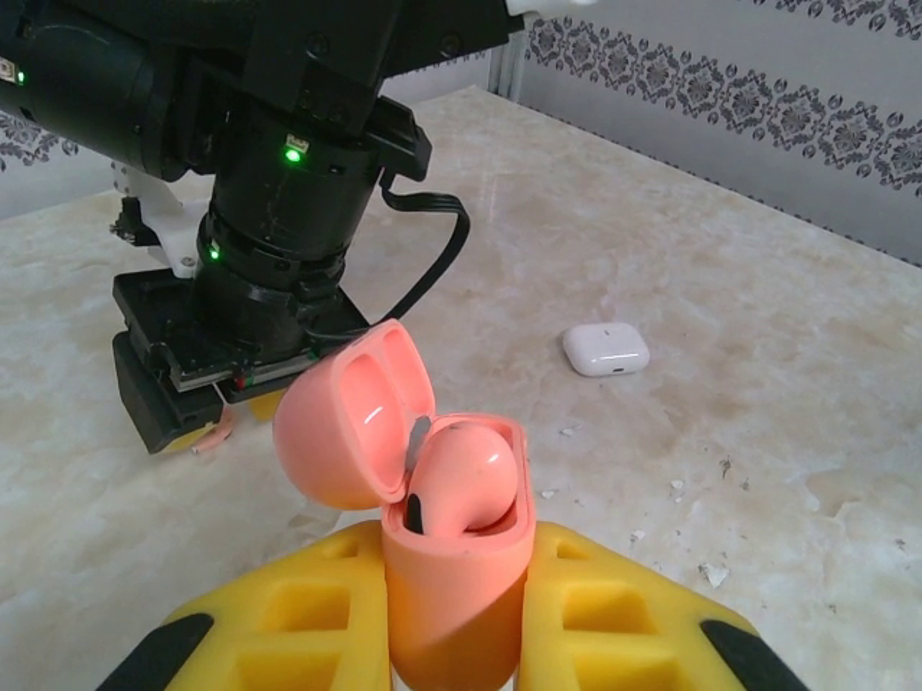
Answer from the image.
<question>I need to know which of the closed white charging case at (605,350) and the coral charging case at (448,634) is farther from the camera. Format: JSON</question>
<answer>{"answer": "closed white charging case"}</answer>
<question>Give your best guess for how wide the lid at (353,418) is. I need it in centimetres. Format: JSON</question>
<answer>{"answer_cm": 2.7}</answer>
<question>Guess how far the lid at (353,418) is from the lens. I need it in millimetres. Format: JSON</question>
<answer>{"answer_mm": 76}</answer>
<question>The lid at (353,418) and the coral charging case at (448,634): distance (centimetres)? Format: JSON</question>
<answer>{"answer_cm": 3.0}</answer>
